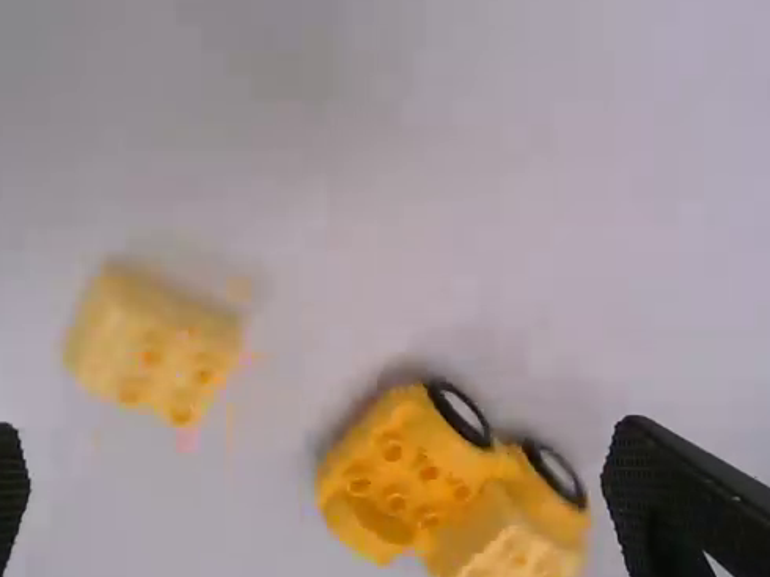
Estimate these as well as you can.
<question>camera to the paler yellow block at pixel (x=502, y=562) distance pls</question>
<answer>I'd say 18.7 centimetres.</answer>
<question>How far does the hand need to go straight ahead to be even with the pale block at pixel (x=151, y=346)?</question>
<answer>6.4 centimetres in the pointing direction.</answer>
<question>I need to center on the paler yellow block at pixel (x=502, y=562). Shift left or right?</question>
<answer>Right, no doubt.</answer>
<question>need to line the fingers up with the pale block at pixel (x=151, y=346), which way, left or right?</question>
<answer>Left, judging by the image.</answer>
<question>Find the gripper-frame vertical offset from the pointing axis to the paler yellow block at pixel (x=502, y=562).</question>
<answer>Roughly 10.1 centimetres down.</answer>
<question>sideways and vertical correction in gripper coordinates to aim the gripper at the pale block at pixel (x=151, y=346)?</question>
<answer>It's 4.4 centimetres left and 2.7 centimetres down.</answer>
